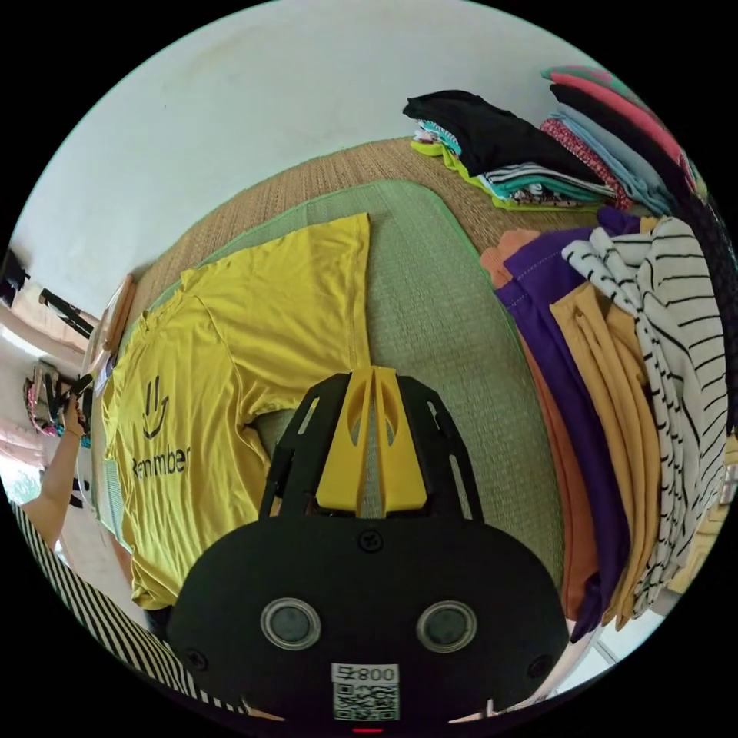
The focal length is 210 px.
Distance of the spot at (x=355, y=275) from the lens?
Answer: 26.6 cm
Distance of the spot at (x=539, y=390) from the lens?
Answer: 17.4 cm
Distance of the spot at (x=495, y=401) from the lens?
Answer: 20.0 cm
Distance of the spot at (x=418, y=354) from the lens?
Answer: 22.9 cm
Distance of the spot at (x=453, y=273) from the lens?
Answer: 24.3 cm
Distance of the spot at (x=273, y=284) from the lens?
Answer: 29.8 cm
